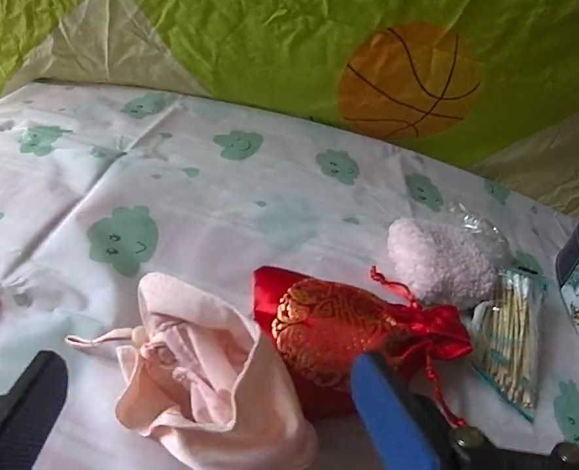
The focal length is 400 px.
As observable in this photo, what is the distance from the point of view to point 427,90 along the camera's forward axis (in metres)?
0.379

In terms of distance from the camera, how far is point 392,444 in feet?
0.282

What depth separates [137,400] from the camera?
141mm

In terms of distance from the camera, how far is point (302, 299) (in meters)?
0.190

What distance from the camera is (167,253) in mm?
233

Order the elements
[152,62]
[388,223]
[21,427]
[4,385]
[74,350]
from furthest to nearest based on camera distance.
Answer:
[152,62] → [388,223] → [74,350] → [4,385] → [21,427]

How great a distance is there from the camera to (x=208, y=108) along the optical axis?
41.8 cm

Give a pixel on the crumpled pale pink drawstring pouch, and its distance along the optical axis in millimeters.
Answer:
(214, 389), 137 millimeters

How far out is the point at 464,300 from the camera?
24.1 centimetres

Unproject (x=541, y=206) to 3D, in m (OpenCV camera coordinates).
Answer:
(0.335, -0.039, 0.450)

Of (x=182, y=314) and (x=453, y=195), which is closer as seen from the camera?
(x=182, y=314)

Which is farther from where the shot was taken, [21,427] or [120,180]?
[120,180]

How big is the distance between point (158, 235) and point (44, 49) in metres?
0.318

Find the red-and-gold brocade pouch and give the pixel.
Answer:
(325, 331)

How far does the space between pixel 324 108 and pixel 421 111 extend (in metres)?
0.105

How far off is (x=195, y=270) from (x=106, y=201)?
8.9 centimetres

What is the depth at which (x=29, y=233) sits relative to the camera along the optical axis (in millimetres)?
214

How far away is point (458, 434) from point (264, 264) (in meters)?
0.183

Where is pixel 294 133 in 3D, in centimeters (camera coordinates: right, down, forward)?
(0.8, -10.7, 41.5)
